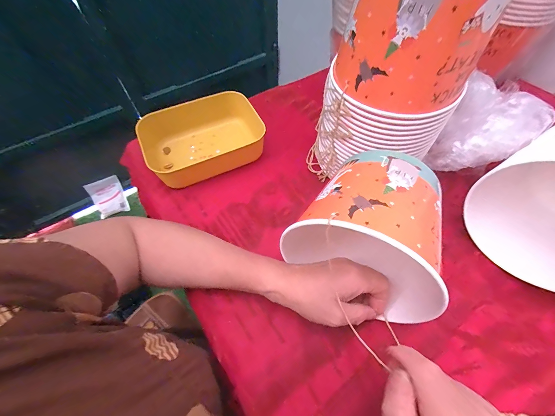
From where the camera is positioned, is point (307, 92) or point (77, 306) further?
point (307, 92)

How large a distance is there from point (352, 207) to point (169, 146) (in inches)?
14.76

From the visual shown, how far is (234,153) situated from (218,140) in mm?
97

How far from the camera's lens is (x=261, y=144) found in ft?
1.38

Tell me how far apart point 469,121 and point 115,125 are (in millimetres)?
525

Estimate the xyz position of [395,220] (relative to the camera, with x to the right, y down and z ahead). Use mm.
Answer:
(101, 11, 218)

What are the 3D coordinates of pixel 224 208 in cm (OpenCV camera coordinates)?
(-8.4, 0.1, 40.7)

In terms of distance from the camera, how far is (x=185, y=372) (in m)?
0.25

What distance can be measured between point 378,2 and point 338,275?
25.9 centimetres

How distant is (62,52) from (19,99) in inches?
5.08

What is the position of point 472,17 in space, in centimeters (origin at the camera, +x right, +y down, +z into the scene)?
(16.4, -16.0, 21.4)

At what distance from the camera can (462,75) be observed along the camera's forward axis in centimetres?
26.2

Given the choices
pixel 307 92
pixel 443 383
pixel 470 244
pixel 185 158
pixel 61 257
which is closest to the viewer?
pixel 443 383

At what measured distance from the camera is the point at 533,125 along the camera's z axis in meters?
0.31

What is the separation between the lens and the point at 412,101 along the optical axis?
0.897 ft

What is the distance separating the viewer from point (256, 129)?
43.5 centimetres

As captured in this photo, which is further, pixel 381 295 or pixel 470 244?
pixel 470 244

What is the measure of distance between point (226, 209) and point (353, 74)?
254 mm

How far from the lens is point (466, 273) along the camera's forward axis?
341mm

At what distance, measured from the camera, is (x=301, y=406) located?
10.67 inches

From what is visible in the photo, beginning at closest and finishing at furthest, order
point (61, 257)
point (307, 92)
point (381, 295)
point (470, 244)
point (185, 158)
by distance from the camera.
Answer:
point (61, 257) → point (381, 295) → point (470, 244) → point (185, 158) → point (307, 92)

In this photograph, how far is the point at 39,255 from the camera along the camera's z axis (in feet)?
0.69

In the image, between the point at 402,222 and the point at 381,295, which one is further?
the point at 381,295
